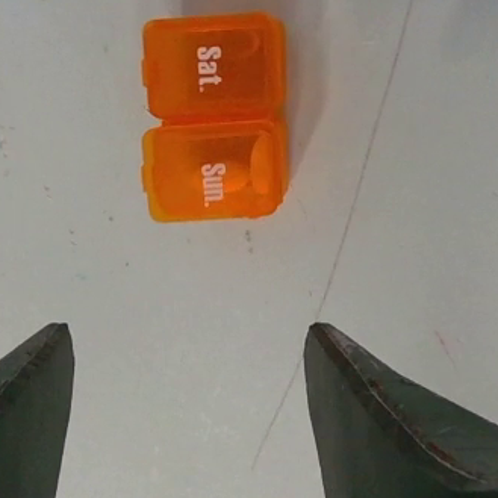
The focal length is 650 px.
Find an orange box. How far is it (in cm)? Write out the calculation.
Position in the image: (215, 155)
Edge pixels: (211, 17), (216, 216)
Apparent size = sqrt((216 - 211)**2 + (216 - 17)**2) = 199 px
True size ~ 5.6 cm
Depth = focal length * true size / apparent size = 650 * 5.6 / 199 = 18.3 cm
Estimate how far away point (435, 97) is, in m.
0.190
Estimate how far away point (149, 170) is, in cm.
19.1
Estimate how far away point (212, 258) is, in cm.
23.0
